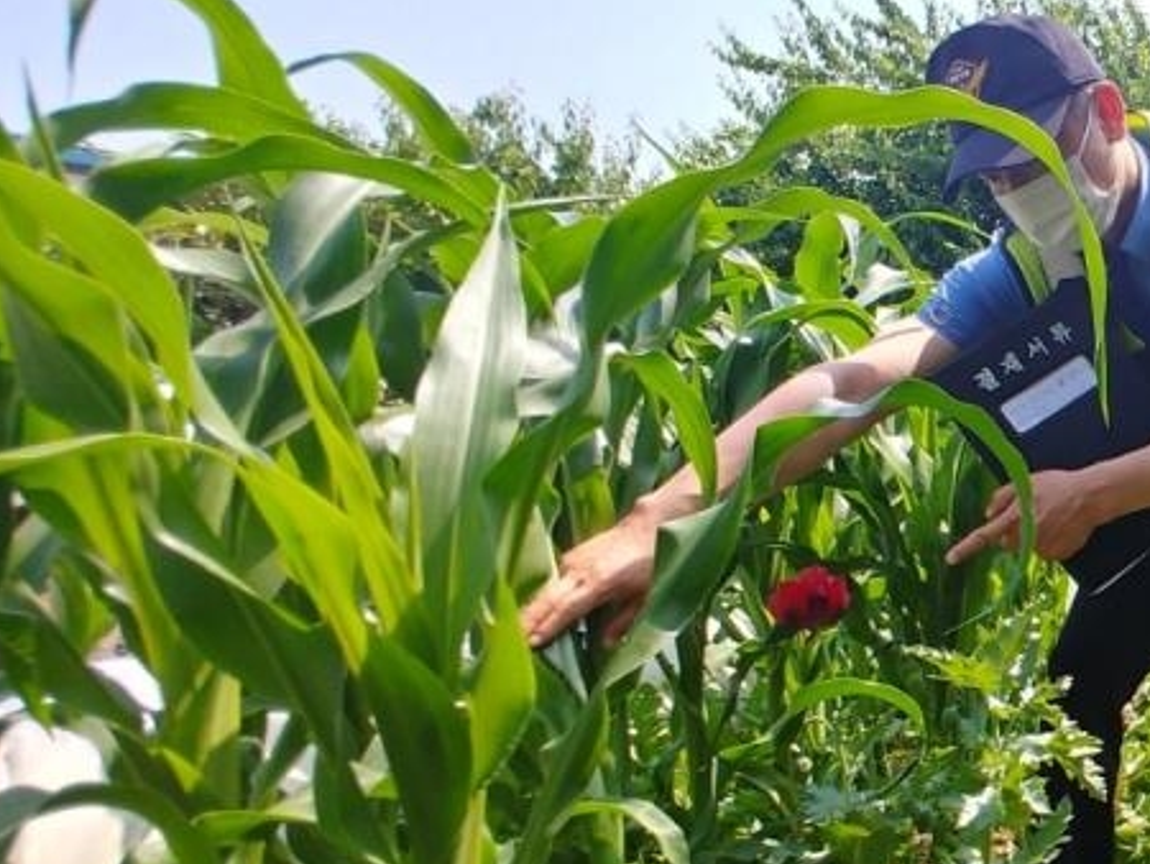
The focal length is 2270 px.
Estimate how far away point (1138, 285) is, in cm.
281.0
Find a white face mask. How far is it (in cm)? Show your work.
Pixel: (1056, 205)
Edges: (1018, 228), (1115, 185)
Span in the image = sqrt((1115 - 1018)^2 + (228 - 185)^2) = 106 px
Physical span: about 13.4 cm
Distance from the camera = focal length * physical span / span in the image = 2270 * 13.4 / 106 = 287.0 cm
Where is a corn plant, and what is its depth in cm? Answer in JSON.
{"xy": [359, 594], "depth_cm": 190.4}
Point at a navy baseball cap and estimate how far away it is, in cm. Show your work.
Pixel: (1010, 83)
Edges: (944, 192), (1061, 24)
Span in the image = sqrt((1061 - 944)^2 + (192 - 24)^2) = 205 px
Physical span: about 24.9 cm
Distance from the camera = focal length * physical span / span in the image = 2270 * 24.9 / 205 = 275.7 cm
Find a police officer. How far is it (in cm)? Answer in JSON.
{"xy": [1084, 469], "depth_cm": 274.5}
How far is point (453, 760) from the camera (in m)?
1.876
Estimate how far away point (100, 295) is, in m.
1.758
